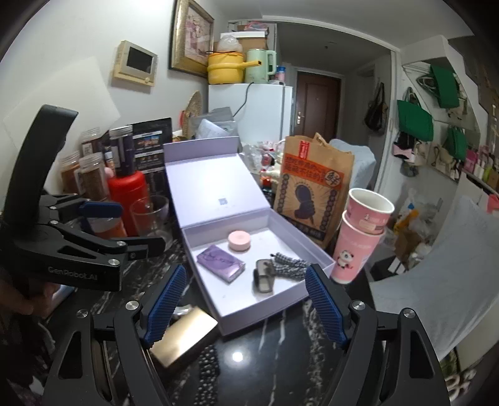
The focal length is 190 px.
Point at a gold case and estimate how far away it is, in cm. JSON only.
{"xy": [182, 336], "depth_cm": 20.8}
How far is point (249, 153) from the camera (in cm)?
62.3
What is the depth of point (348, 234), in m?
0.290
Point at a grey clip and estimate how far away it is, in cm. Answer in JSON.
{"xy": [264, 279], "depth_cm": 30.4}
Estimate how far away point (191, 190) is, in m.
0.450
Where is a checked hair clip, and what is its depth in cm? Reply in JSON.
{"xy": [288, 265], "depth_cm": 36.8}
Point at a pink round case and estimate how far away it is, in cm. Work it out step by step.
Position in the image: (239, 240)
Edge pixels: (228, 241), (250, 241)
Size in the image = 250 - 228 = 22 px
True size ≈ 4.9 cm
Distance = focal length * true size / size in the image = 190 * 4.9 / 22 = 42.3 cm
